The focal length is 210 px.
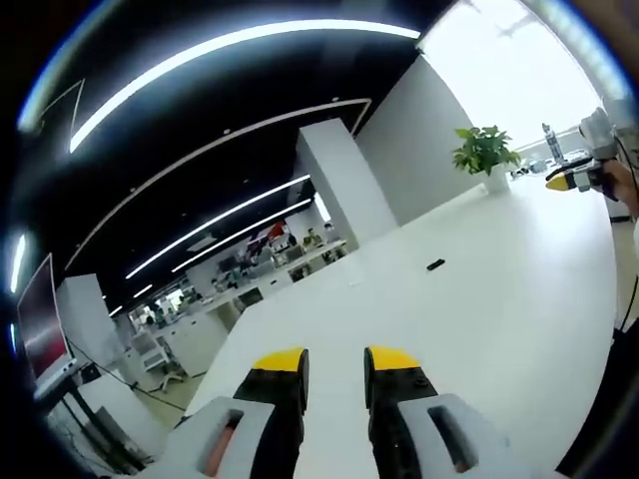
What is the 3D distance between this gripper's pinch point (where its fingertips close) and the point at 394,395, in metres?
0.068

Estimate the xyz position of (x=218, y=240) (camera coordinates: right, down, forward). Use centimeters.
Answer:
(-258.8, -23.0, 449.2)

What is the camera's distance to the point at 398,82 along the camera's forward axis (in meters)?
2.345

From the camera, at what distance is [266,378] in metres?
0.077

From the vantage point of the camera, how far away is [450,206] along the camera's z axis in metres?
1.066

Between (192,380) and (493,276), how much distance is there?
3002 mm

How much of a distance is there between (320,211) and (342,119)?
2191mm

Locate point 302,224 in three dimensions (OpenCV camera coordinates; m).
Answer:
(-0.615, -0.618, 4.854)

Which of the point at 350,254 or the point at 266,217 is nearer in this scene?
the point at 350,254

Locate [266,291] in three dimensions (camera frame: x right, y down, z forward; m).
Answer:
(-0.715, 0.470, 2.323)

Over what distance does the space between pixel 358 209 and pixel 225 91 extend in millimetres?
2445

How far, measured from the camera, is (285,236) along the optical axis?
4.769m

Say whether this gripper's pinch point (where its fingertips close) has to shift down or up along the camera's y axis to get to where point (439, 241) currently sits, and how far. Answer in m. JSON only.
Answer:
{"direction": "up", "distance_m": 0.076}

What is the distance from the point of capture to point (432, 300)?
0.962 ft

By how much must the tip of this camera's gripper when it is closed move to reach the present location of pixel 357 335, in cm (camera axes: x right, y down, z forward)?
(4.7, 8.0, 18.1)

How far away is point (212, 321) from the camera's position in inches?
85.61

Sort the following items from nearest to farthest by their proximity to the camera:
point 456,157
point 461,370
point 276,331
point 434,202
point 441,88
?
point 461,370, point 276,331, point 456,157, point 441,88, point 434,202

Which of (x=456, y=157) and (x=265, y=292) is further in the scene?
(x=265, y=292)

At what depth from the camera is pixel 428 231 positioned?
765 millimetres

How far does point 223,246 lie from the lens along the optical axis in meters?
4.552

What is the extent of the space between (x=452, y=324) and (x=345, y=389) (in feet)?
0.471

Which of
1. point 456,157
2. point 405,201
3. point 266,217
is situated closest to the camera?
point 456,157

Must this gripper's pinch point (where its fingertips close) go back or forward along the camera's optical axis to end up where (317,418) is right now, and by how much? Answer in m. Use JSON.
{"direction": "forward", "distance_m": 0.037}

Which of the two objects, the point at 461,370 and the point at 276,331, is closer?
the point at 461,370

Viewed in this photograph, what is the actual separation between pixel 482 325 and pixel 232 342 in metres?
0.623

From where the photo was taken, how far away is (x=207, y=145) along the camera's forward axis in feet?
7.790

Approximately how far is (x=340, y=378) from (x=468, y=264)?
0.984 feet
